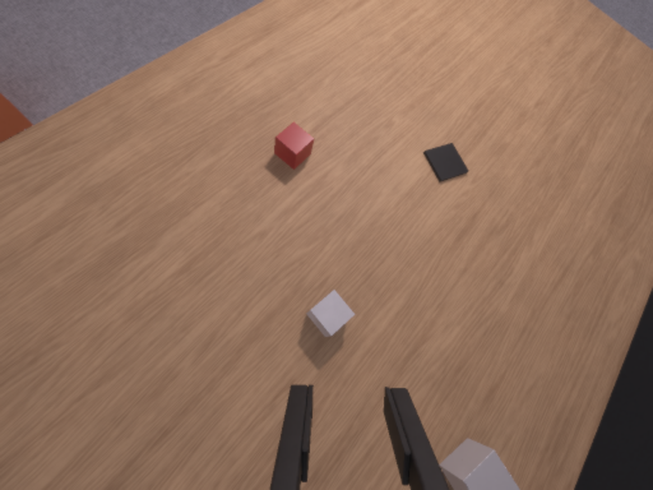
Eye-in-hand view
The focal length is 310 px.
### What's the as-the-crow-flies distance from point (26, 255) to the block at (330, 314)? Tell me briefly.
approx 34.5 centimeters

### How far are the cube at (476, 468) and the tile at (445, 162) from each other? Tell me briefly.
Approximately 40.0 centimeters.

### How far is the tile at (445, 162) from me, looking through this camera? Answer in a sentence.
Its depth is about 49.2 centimeters.

